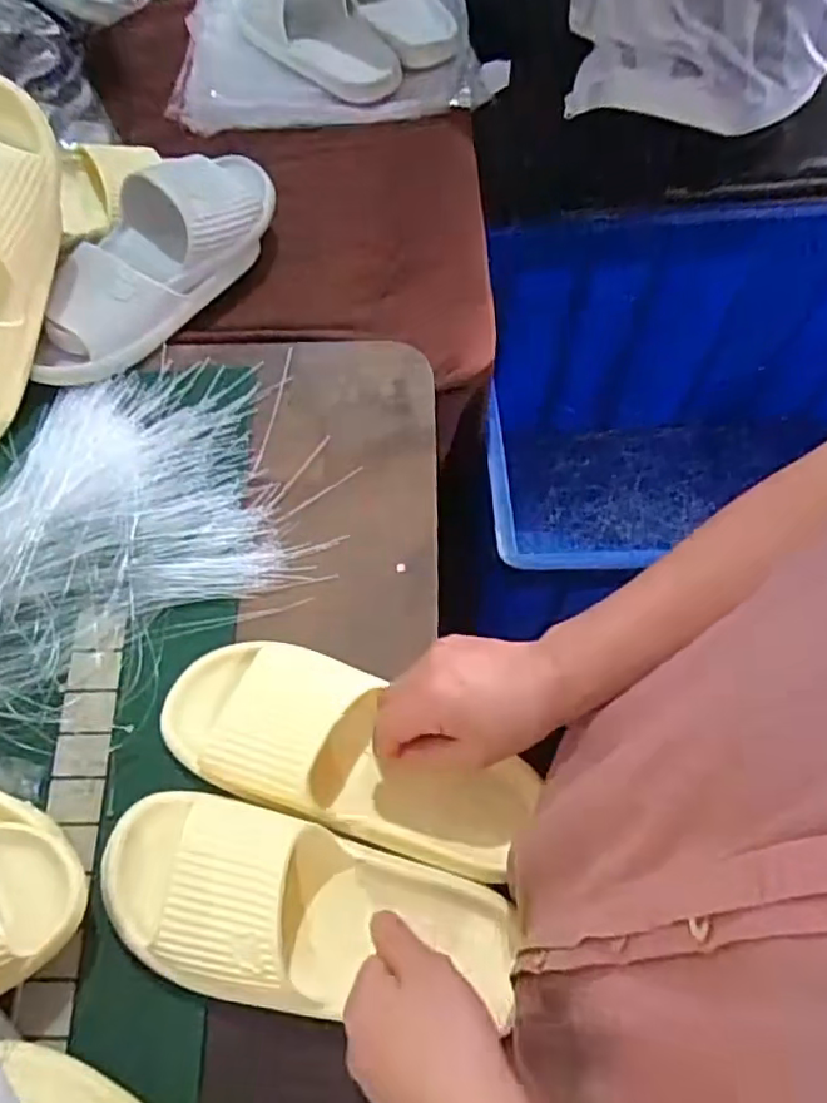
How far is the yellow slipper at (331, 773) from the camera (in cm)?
48.8
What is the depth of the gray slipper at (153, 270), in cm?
68.4
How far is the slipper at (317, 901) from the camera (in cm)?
44.6
